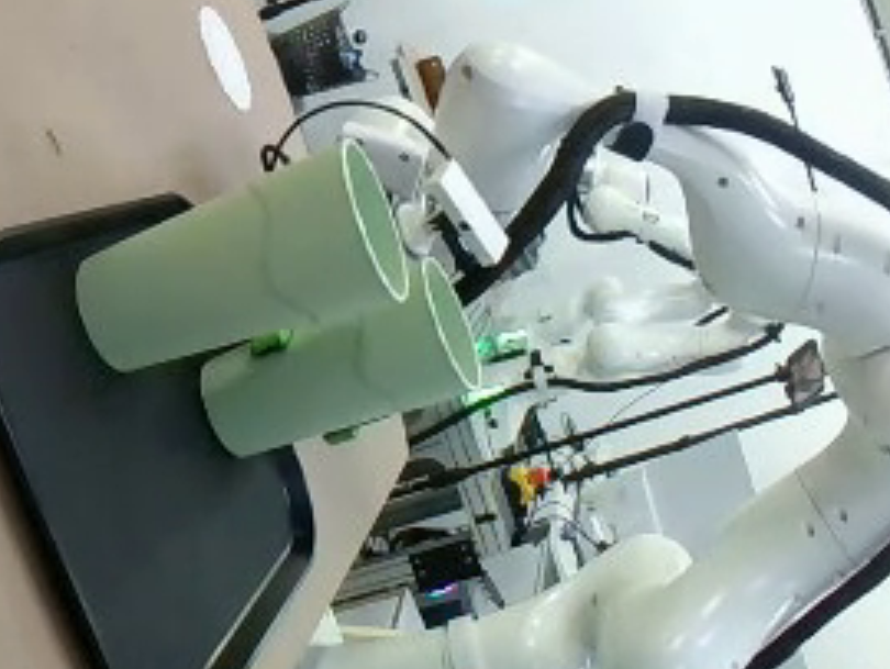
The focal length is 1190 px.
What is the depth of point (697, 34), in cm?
327.3
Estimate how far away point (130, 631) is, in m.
0.560
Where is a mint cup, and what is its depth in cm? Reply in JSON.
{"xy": [301, 252], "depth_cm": 54.7}
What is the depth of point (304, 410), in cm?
70.7
